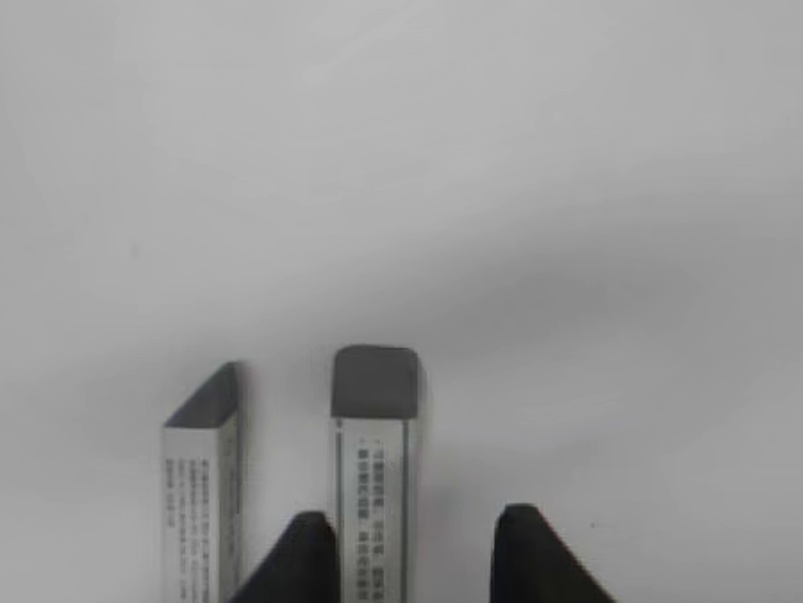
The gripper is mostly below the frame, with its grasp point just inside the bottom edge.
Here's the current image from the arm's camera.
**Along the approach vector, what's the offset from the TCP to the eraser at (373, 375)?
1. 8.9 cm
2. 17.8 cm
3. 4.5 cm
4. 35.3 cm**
3

